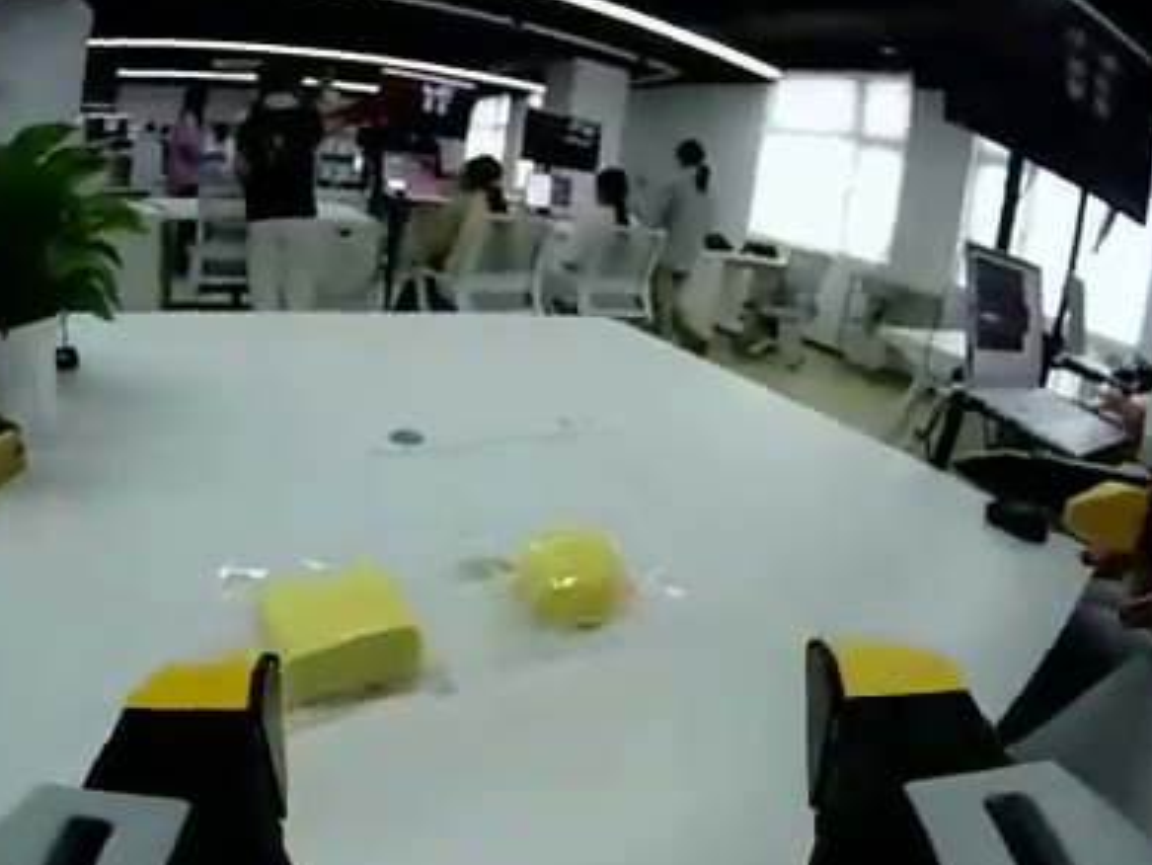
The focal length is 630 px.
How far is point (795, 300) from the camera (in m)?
4.885
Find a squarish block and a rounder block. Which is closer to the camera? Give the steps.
Squarish block: pixel (342, 626), depth ≈ 32.9 cm
Rounder block: pixel (573, 573), depth ≈ 42.9 cm
Depths: 32.9 < 42.9
Closer to the camera: squarish block
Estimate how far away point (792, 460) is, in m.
0.783
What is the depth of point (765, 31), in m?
4.478
